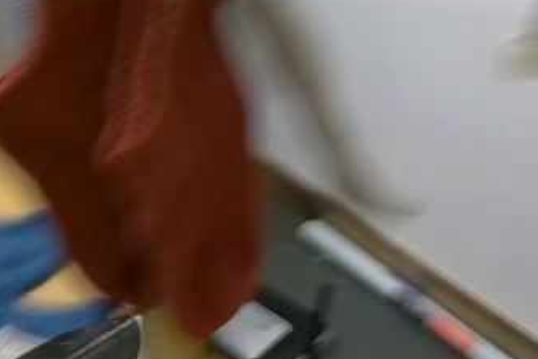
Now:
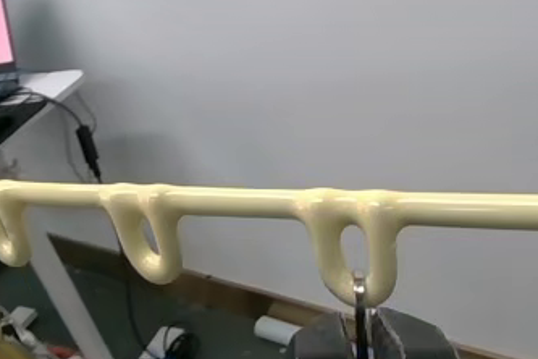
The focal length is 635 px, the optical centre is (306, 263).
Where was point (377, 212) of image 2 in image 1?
out of view
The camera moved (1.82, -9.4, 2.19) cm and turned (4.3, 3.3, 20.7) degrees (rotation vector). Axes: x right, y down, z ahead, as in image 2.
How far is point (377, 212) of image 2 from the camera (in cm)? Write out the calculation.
Match in image 1: out of view, so can't triangulate
Depth: about 11.4 cm
